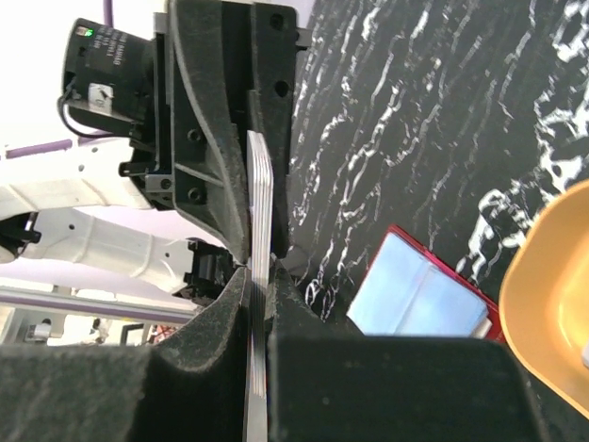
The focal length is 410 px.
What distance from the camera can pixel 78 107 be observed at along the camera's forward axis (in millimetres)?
267

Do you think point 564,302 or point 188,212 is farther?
point 564,302

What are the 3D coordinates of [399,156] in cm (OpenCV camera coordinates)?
(10.4, -6.4, 41.2)

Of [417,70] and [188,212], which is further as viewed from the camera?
[417,70]

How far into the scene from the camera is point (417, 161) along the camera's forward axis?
1.267ft

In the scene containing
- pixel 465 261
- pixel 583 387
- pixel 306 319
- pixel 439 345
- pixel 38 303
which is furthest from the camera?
pixel 38 303

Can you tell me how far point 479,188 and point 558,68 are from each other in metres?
0.093

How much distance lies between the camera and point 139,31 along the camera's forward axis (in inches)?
28.30

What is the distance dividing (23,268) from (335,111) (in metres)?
0.677

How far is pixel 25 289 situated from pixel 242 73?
0.831 meters

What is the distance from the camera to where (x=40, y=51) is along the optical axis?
0.682 m

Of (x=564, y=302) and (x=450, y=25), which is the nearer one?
(x=564, y=302)

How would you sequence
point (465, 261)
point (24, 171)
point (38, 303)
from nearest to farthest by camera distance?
point (465, 261)
point (24, 171)
point (38, 303)

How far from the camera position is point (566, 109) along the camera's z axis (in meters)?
0.262

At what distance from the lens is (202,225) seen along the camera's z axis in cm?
19.2

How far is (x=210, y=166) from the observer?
0.626 ft

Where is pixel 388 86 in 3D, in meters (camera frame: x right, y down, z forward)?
(0.105, -0.150, 0.459)

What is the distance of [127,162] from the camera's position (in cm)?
32.6

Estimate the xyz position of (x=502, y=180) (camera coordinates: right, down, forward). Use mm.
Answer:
(148, -29, 294)

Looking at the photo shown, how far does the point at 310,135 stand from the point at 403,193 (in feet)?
0.904

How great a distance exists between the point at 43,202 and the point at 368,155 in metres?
0.332

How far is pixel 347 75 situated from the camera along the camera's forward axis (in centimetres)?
56.0

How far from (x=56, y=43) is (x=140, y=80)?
0.565 m
